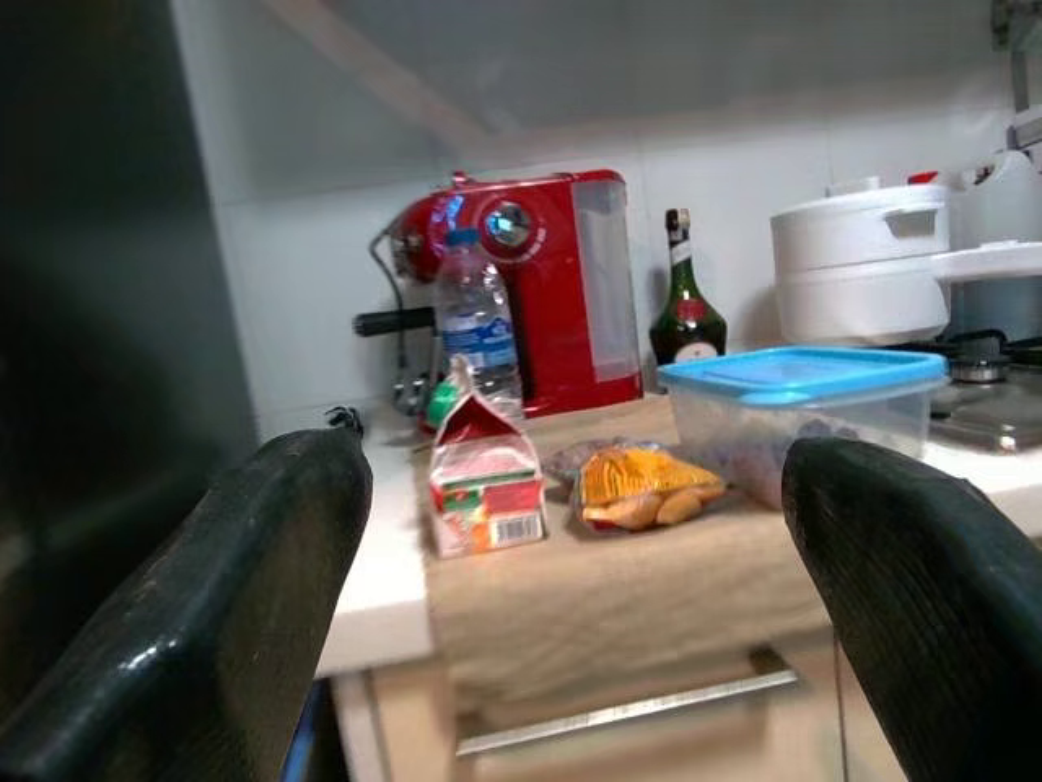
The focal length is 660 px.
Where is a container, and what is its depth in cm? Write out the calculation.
Location: (743, 406)
Edge pixels: (681, 442), (929, 403)
Size in the image = sqrt((929 - 681)^2 + (442 - 403)^2) = 251 px
Real size: about 15.6 cm
Depth = focal length * real size / size in the image = 660 * 15.6 / 251 = 41.0 cm
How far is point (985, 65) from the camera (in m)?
0.94
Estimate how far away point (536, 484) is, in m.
0.39
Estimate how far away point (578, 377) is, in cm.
70.5
